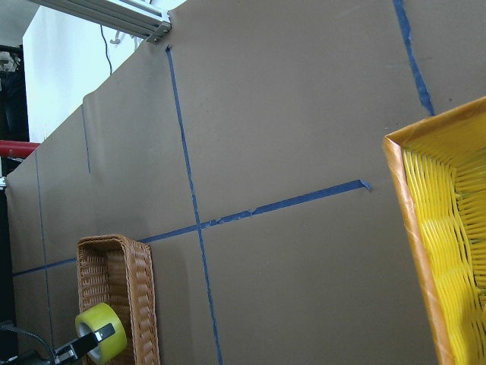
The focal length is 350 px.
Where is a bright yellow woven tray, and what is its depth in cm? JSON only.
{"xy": [436, 156], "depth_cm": 32.6}
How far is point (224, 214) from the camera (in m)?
0.568
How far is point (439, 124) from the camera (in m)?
0.297
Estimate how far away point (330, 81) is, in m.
0.439
